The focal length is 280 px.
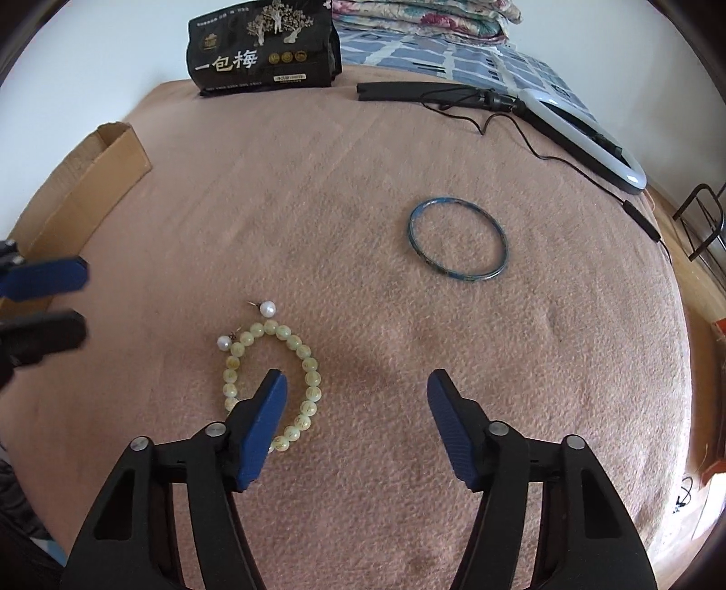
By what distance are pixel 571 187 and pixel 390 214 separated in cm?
21.1

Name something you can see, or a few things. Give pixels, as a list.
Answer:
- pale yellow bead bracelet [307,363]
- thin blue bangle [457,238]
- ring light [585,135]
- black snack bag [263,49]

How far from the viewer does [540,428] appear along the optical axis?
0.116 meters

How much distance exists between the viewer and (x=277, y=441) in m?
0.115

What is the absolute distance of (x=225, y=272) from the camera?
160mm

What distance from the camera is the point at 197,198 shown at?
0.637ft

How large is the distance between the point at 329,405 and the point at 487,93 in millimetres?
386

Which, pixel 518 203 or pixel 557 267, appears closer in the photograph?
pixel 557 267

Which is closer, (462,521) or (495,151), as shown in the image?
(462,521)

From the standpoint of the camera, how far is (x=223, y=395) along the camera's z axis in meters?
0.128

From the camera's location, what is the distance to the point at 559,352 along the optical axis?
0.441 ft

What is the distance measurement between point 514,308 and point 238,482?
0.526 feet

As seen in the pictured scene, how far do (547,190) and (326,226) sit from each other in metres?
0.205

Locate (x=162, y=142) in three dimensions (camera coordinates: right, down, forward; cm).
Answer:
(-25.2, -20.6, 25.3)

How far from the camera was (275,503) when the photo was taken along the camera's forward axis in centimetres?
10.4

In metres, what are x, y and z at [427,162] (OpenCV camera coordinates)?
(0.059, -0.117, 0.208)

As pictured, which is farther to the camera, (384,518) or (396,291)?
(396,291)

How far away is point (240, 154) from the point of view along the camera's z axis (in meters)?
0.219
